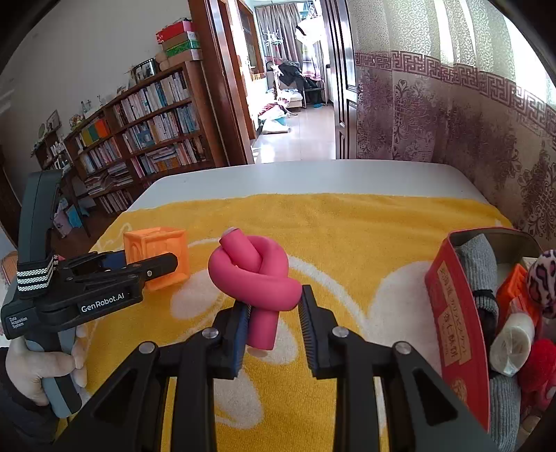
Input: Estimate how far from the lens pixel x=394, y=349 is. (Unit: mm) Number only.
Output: 64
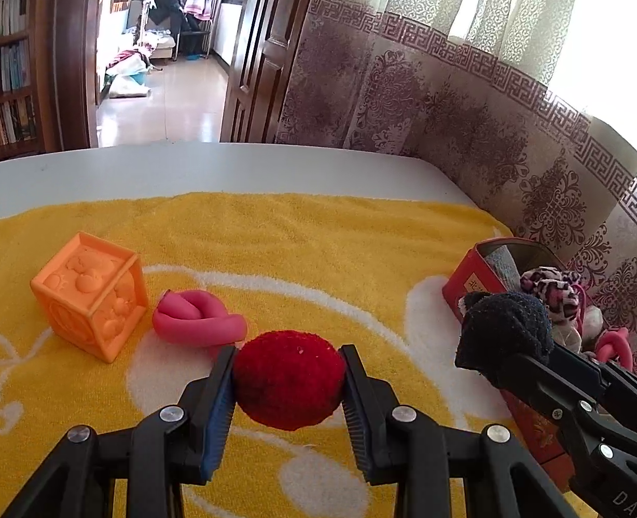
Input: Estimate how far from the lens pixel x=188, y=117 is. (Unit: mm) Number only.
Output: 2114
